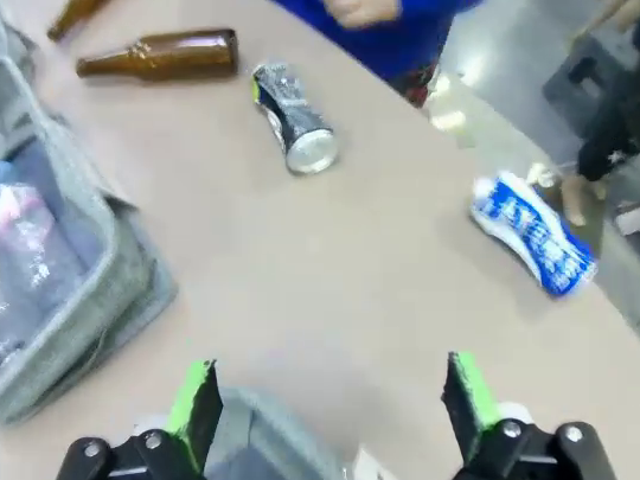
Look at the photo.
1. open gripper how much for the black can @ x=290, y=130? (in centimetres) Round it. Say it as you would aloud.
four centimetres
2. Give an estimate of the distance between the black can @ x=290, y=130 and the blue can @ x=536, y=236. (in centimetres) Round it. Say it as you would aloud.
twenty-four centimetres
